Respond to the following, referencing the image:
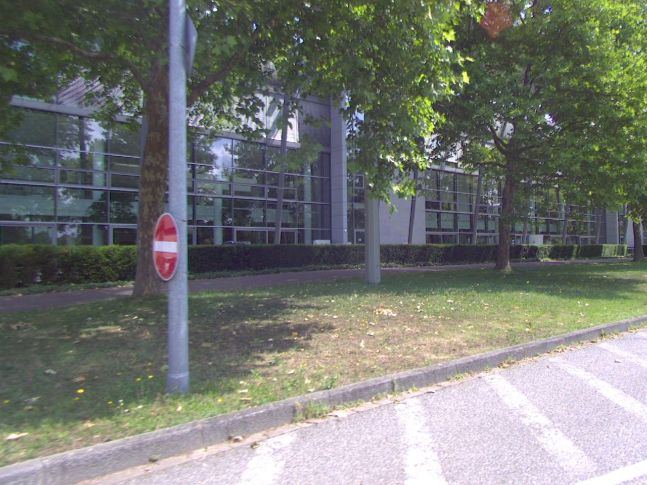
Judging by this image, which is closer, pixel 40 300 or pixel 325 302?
pixel 325 302

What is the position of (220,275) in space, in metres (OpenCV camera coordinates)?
(-3.99, 1.22, 20.00)

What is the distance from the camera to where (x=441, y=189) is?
47.7 meters

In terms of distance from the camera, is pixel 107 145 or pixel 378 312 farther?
pixel 107 145

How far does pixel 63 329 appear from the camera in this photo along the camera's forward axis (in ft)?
27.7

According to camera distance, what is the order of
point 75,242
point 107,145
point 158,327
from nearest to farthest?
point 158,327, point 107,145, point 75,242

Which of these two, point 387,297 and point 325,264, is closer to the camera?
point 387,297

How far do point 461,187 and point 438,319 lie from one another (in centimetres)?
5189

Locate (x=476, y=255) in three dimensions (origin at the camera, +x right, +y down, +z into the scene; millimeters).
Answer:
(9275, 749, 29779)

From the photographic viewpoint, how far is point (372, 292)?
12630 mm

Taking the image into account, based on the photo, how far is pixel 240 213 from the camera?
122ft

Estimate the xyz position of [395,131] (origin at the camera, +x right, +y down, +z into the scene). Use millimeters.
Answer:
(1222, -1812, 8367)

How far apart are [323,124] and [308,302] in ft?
14.4

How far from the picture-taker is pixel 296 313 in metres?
9.71

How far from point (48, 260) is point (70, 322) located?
31.8 feet

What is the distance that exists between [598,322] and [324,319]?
473cm

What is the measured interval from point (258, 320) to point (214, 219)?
92.5 ft

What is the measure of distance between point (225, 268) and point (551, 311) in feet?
46.1

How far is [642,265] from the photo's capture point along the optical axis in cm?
2363

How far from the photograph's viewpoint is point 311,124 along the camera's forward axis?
25.6 ft

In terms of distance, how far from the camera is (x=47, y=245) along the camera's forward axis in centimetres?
1799

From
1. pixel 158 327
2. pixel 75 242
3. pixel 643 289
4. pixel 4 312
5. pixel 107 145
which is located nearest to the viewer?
pixel 158 327

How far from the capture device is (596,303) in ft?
35.3
